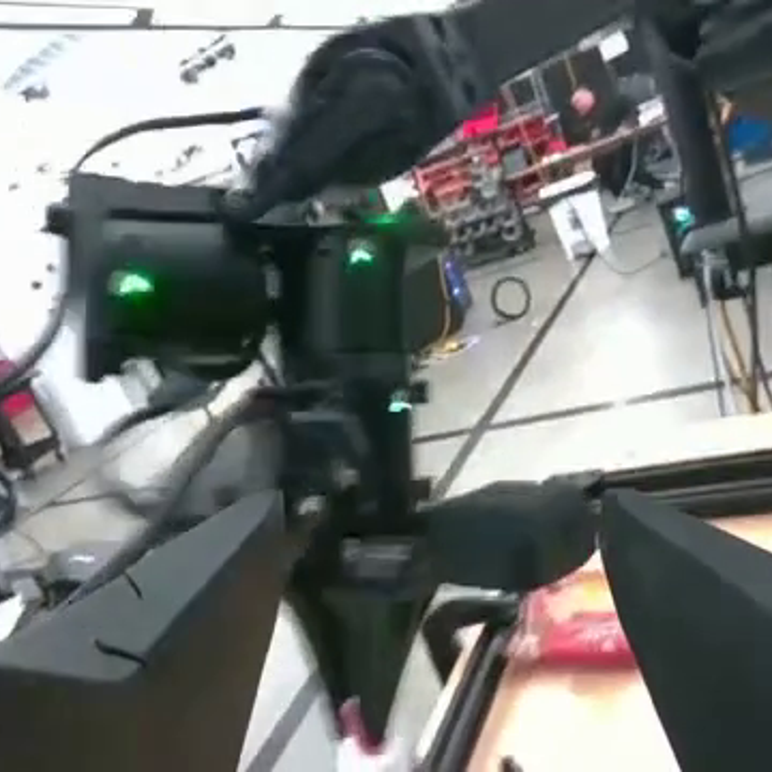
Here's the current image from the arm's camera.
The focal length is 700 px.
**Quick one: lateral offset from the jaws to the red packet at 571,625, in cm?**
13 cm to the right

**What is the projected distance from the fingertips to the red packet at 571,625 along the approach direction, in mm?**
approximately 320 mm

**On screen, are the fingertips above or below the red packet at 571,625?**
above

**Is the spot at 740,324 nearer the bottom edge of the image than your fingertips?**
no

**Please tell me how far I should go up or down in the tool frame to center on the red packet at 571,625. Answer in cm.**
28 cm down

